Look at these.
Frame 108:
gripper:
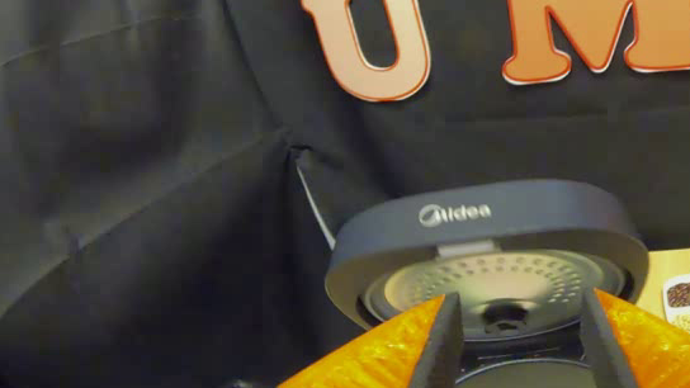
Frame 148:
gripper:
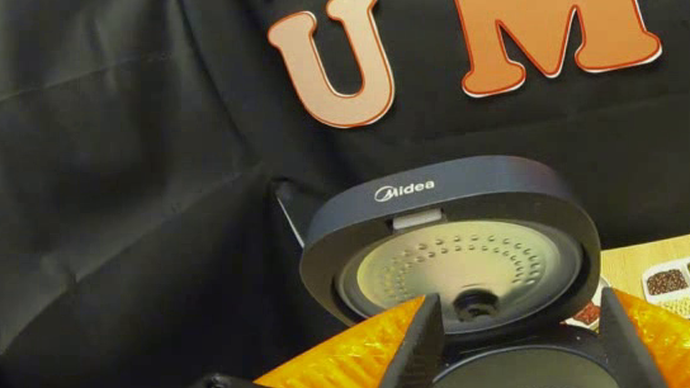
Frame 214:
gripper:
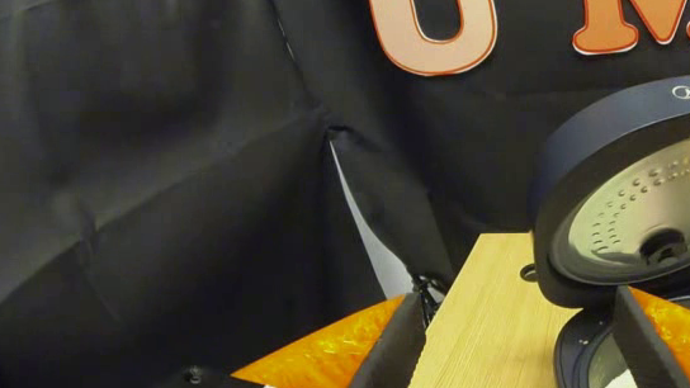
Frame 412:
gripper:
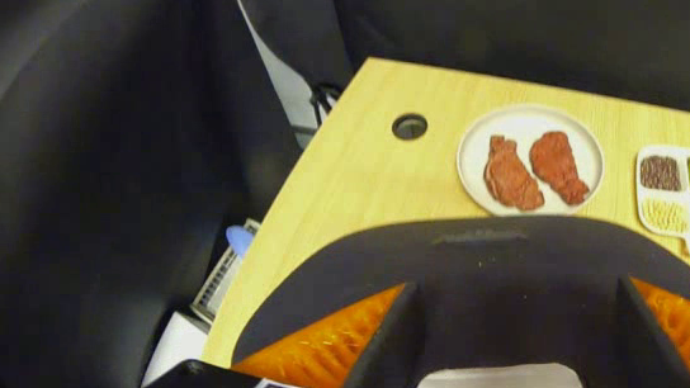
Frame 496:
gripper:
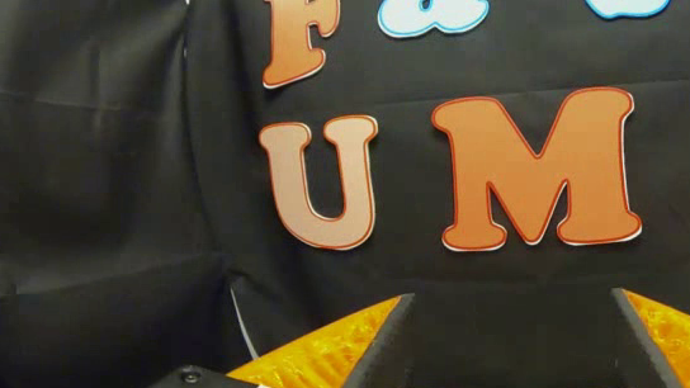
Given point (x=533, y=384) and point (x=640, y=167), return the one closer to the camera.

point (x=640, y=167)

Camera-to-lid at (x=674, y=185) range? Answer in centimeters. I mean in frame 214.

21.5

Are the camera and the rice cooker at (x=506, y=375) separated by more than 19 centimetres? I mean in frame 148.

Yes

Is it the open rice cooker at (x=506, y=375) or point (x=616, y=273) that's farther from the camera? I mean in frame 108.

open rice cooker at (x=506, y=375)

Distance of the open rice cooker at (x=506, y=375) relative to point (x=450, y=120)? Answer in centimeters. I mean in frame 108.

57.6

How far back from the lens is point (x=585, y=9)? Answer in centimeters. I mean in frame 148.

52.0

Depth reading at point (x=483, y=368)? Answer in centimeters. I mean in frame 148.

39.4

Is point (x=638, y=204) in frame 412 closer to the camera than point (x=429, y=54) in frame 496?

Yes

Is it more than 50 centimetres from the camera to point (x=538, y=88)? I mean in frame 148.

Yes

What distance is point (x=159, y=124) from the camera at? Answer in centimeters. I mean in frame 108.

81.3

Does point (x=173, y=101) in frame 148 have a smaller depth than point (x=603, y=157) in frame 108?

No

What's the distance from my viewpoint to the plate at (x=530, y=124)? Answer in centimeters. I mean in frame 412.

55.7

